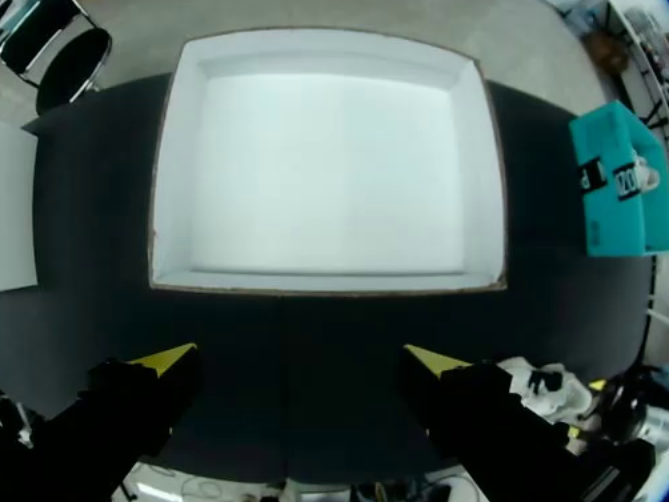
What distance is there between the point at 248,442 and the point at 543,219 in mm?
601

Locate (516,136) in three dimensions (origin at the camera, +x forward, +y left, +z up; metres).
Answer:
(0.385, -0.322, 0.192)

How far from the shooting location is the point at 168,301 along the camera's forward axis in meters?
0.327

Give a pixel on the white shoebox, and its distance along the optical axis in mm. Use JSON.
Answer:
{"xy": [329, 163], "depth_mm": 346}

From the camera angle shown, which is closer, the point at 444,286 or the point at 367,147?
the point at 444,286

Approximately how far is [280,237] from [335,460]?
35.7 centimetres

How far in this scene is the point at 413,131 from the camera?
35.9cm

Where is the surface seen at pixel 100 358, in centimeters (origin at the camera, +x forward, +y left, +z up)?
(31.2, 36.9, -18.1)

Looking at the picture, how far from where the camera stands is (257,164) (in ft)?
1.102

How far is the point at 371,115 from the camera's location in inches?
13.84

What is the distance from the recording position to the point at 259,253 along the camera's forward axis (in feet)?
1.108

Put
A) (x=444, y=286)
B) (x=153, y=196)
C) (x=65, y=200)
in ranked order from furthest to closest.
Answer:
(x=65, y=200)
(x=444, y=286)
(x=153, y=196)

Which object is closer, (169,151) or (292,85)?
(169,151)

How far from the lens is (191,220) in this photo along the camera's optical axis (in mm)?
323

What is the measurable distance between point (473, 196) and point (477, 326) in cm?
19.2

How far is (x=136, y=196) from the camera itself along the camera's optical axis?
31.8 centimetres

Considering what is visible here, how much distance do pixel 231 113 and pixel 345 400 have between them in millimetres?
426

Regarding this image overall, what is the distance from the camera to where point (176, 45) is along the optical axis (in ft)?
2.634
